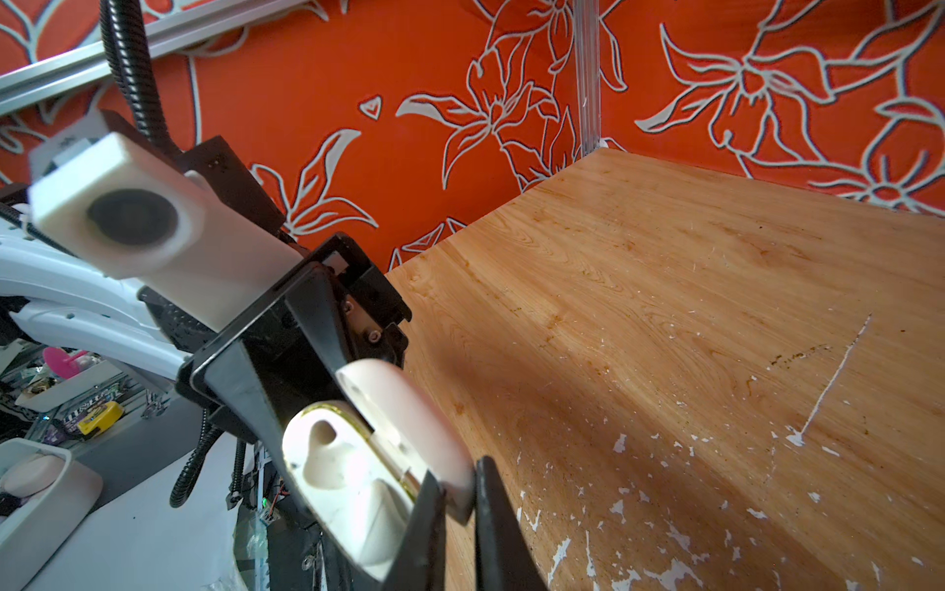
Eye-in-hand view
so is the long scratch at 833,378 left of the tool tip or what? No.
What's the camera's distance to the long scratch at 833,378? Maybe 310mm.
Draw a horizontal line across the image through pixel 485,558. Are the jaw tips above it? Yes.
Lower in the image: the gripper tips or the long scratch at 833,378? In the image, the gripper tips appear lower than the long scratch at 833,378.
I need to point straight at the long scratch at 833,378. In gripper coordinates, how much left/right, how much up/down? Go 353mm to the right and 125mm down.
